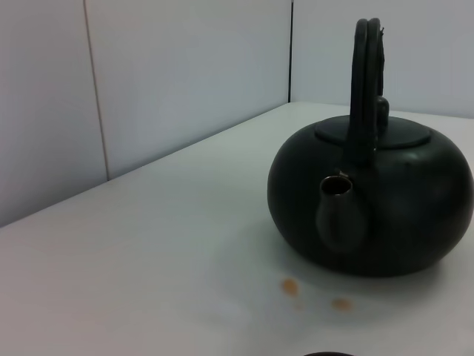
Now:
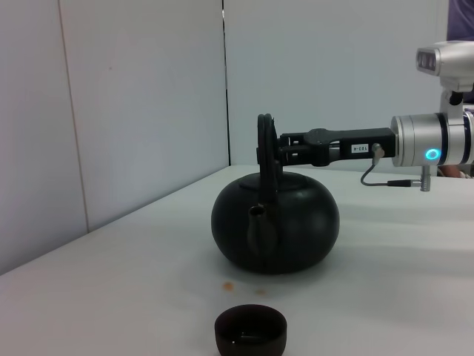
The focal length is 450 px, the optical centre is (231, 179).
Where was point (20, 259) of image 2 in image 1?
[13, 213]
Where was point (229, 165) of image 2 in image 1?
[289, 101]
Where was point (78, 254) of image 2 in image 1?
[88, 212]
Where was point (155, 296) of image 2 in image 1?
[180, 292]
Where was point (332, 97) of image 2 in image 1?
[434, 17]
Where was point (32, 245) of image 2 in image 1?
[30, 196]
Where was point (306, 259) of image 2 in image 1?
[416, 259]
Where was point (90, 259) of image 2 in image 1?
[101, 220]
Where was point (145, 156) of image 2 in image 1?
[184, 86]
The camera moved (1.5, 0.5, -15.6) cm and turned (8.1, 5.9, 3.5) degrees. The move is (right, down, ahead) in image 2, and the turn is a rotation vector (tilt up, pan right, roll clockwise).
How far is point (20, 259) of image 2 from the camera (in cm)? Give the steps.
Match in image 1: (13, 213)
Lens distortion: small
With the camera's turn undone = (13, 213) rotated by (-8.1, -5.9, -3.5) degrees = (-49, 298)
Disparity in x = -49 − 20 = -69 px
Pixels from centre = -49 − 231 = -280 px
Depth = (focal length × move right − pixels from centre × move ahead) ÷ disparity = (450 × 1.5 − (-280) × (-15.6)) ÷ (-69) = (675 − 4368) ÷ (-69) = -3693 ÷ (-69) = 53.5 cm
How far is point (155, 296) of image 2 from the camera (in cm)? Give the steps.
Match in image 1: (180, 292)
Lens distortion: small
With the camera's turn undone = (180, 292) rotated by (-8.1, -5.9, -3.5) degrees = (138, 370)
Disparity in y = 370 − 296 = 74 px
Pixels from centre = 370 − 179 = 191 px
Depth = (focal length × move down − pixels from centre × move ahead) ÷ disparity = (450 × 0.5 − 191 × (-15.6)) ÷ 74 = (225 − (-2979.6)) ÷ 74 = 3204.6 ÷ 74 = 43.3 cm
